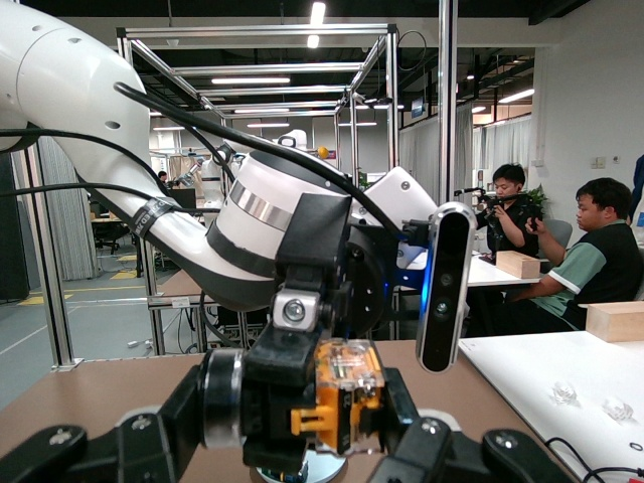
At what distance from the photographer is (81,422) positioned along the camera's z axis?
87.0 centimetres

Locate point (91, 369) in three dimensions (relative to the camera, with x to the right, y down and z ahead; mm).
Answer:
(-672, 365, 1111)

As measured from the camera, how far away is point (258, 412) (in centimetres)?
12.5

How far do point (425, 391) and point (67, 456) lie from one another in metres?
0.957

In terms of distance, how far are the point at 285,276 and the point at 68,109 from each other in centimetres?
26.0

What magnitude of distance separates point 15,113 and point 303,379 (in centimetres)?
35.4

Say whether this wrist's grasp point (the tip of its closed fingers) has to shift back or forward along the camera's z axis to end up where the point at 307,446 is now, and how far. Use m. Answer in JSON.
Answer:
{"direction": "back", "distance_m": 0.037}

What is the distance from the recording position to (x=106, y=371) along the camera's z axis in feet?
3.592

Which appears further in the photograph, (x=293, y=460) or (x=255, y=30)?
(x=255, y=30)

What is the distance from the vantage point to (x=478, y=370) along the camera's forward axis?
1.040m

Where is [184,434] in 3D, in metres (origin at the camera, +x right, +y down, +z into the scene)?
(-0.045, 0.062, 0.125)

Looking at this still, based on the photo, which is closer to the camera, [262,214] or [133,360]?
[262,214]

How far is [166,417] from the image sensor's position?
118 millimetres

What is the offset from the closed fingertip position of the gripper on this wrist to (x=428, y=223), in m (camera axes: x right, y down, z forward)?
(0.067, -0.070, 0.048)

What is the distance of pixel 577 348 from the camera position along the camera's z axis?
1.142 meters

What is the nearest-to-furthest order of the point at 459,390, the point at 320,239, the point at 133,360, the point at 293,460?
the point at 293,460
the point at 320,239
the point at 459,390
the point at 133,360

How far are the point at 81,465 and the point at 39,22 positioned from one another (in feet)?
1.172

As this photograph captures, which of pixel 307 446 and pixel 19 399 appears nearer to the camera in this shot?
pixel 307 446

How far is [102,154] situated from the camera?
1.019 feet

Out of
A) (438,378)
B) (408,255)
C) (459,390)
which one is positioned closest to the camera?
(408,255)

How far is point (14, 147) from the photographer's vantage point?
379 mm

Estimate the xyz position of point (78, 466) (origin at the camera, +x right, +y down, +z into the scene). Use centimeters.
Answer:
(-6.4, 5.8, 10.1)

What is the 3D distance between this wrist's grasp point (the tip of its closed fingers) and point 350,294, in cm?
5.7

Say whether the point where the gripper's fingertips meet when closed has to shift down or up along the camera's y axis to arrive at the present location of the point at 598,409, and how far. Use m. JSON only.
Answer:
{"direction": "down", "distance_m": 0.308}

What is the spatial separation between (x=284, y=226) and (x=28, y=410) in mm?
1038

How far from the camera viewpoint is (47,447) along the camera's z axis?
99 millimetres

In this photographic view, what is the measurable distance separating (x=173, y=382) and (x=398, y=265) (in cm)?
97.9
